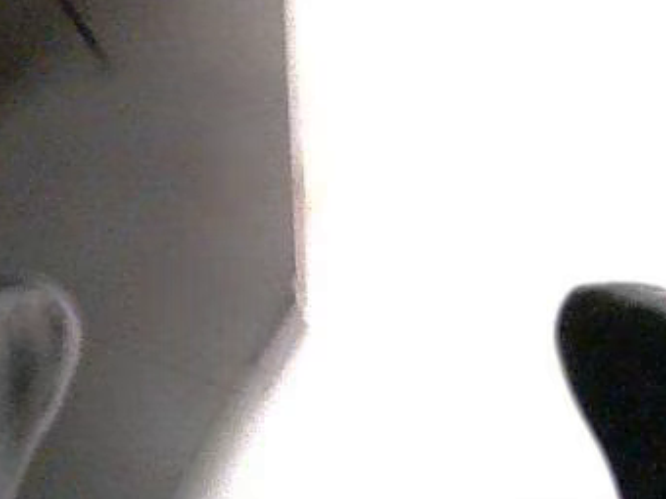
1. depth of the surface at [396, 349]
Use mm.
928 millimetres
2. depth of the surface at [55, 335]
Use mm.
98 millimetres
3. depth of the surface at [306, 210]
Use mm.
849 millimetres
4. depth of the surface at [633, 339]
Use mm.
91 millimetres
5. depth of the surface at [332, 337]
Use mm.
1013 millimetres
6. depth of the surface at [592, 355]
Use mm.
99 millimetres
